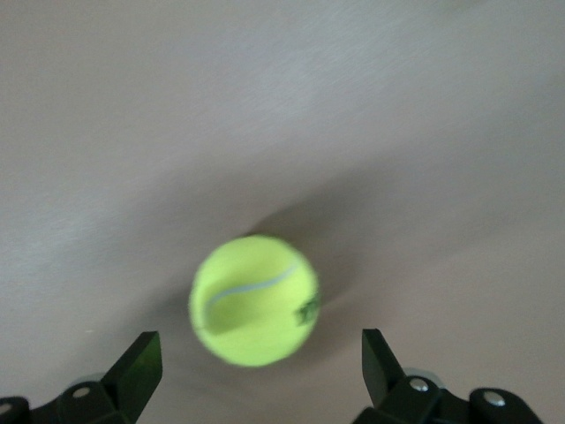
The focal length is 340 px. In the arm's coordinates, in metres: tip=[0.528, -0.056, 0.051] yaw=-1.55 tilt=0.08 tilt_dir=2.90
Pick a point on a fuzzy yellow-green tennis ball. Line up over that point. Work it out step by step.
Fuzzy yellow-green tennis ball: pixel (253, 300)
Going straight down, the gripper lands at: (263, 330)
Offset right in the image: about -0.005 m
Offset up in the image: about 0.015 m
Image right, in the arm's axes = (cos(yaw), sin(yaw)) = (cos(-1.55), sin(-1.55)) = (0.021, -1.000)
Image up, in the arm's axes = (-sin(yaw), cos(yaw)) = (1.000, 0.021)
Move = offset right * image right + offset up * image up = -0.005 * (0.021, -1.000) + 0.015 * (1.000, 0.021) = (0.015, 0.005) m
Target = tip + move = (0.528, -0.056) + (0.015, 0.005) = (0.543, -0.051) m
Length of the move = sqrt(0.015^2 + 0.005^2) = 0.016 m
Lined up already (within 0.02 m)? 0.016 < 0.02, so yes
